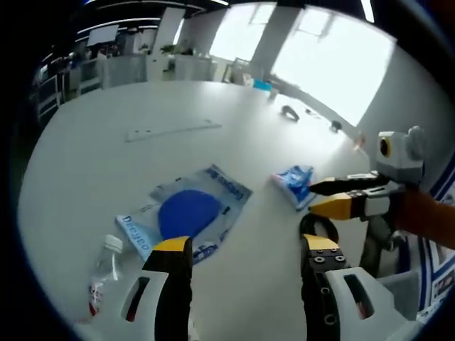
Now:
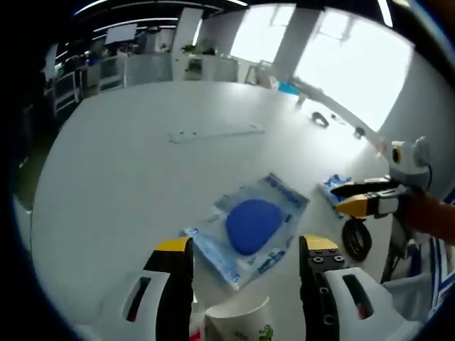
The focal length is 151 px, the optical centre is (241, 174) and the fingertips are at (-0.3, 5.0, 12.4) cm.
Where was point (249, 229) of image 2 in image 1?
[180, 220]
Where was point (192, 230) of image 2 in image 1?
[124, 218]
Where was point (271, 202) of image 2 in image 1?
[208, 194]
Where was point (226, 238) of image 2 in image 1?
[157, 227]
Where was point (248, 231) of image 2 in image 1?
[179, 222]
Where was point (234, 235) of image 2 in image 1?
[164, 224]
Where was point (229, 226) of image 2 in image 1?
[161, 215]
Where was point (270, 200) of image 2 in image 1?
[208, 192]
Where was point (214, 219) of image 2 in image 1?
[146, 208]
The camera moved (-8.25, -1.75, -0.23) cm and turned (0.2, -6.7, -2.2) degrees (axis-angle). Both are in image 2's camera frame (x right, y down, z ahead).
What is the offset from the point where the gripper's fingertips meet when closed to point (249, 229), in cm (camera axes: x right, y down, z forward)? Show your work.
Match in image 1: (180, 220)
Lens distortion: too large to triangulate
Depth by eye ~ 21.7 cm
Right of the camera ~ 1.3 cm
Down from the camera ~ 8.3 cm
From the fingertips = (right, down, depth) - fingertips = (1.3, 8.3, 21.7) - (-0.3, 5.0, 12.4) = (1.6, 3.3, 9.3) cm
Between the fingers? no
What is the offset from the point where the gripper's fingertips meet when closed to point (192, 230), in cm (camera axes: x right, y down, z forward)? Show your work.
Match in image 1: (124, 218)
Lens distortion: too large to triangulate
Depth by eye ~ 18.2 cm
Right of the camera ~ -6.5 cm
Down from the camera ~ 7.3 cm
From the fingertips = (right, down, depth) - fingertips = (-6.5, 7.3, 18.2) - (-0.3, 5.0, 12.4) = (-6.2, 2.3, 5.8) cm
Between the fingers? no
